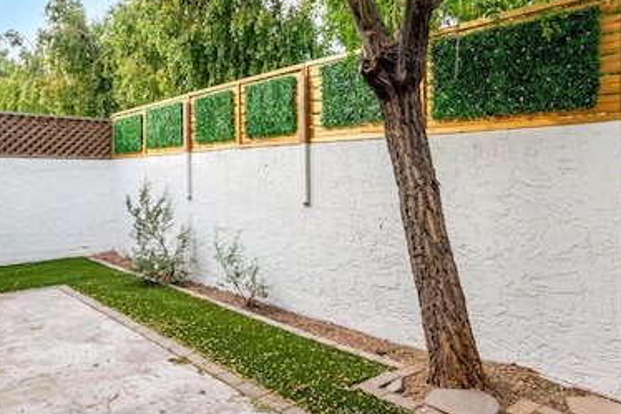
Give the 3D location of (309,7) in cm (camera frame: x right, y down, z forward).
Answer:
(-1, -356, 864)

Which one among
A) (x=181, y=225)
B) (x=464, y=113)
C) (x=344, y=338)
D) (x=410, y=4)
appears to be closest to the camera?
(x=410, y=4)

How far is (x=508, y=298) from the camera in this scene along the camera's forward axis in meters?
4.13

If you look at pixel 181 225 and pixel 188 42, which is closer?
pixel 181 225

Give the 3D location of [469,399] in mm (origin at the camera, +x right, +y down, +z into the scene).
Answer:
(1110, 1334, 3547)

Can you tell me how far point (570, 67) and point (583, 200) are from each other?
38.8 inches

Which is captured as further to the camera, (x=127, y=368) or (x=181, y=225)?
(x=181, y=225)

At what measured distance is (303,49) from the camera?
1065 cm

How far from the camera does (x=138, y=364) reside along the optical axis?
455 centimetres

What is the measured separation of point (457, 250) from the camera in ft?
14.6

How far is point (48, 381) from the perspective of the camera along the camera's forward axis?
4206 millimetres

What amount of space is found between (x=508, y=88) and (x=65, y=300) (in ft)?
20.4

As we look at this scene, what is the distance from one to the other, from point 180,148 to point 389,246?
15.5ft

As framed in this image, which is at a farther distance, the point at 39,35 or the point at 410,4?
the point at 39,35

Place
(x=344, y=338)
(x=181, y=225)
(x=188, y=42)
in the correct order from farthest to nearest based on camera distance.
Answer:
(x=188, y=42)
(x=181, y=225)
(x=344, y=338)

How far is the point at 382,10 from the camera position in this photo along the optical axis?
4.43m

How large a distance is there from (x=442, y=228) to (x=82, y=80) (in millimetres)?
13948

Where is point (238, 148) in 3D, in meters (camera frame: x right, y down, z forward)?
(-1.03, -0.85, 7.16)

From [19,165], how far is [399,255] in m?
8.25

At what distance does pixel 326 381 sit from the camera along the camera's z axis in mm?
4099

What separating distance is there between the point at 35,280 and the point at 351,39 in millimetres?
6642

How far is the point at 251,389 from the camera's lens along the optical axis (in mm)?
3969

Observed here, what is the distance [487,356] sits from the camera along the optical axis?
14.2 feet
